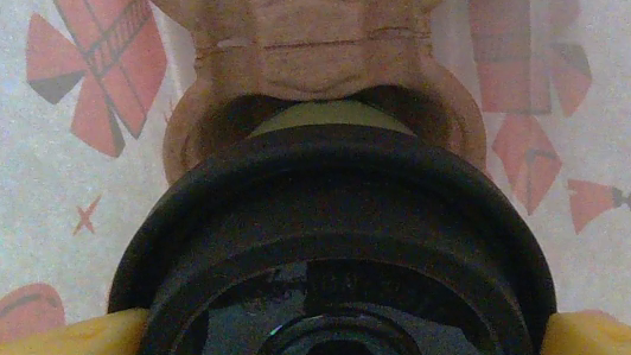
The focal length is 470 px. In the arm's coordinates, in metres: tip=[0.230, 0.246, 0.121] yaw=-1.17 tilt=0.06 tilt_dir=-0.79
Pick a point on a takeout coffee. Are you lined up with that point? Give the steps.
Takeout coffee: at (341, 258)
Going straight down, the gripper lands at: (353, 333)
Error right in the picture ≈ -0.002 m
Error up in the picture ≈ 0.026 m
Picture right, in the arm's axes = (cos(yaw), sin(yaw)) = (cos(-1.17), sin(-1.17)) = (0.390, -0.921)
Picture up, in the arm's axes = (-sin(yaw), cos(yaw)) = (0.921, 0.390)
Move = error right · picture right + error up · picture up = -0.002 · (0.390, -0.921) + 0.026 · (0.921, 0.390) = (0.023, 0.012) m
Target = tip + move = (0.230, 0.246) + (0.023, 0.012) = (0.253, 0.258) m
Distance to move = √(0.023² + 0.012²) = 0.026 m
Lined up (within 0.02 m)? 0.026 ≥ 0.02, so no
